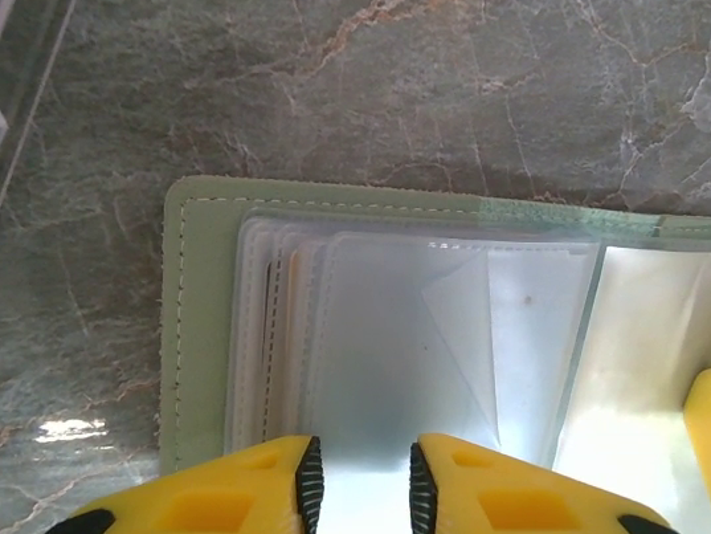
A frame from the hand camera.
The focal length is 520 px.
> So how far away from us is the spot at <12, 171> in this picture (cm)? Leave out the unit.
8.0
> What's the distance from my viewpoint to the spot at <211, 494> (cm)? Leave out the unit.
7.1
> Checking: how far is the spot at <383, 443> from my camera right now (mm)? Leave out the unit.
111
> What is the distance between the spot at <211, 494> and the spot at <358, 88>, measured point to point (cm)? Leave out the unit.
6.9
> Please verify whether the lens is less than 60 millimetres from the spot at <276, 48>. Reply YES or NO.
NO
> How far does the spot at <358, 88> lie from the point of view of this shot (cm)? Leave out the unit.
9.2
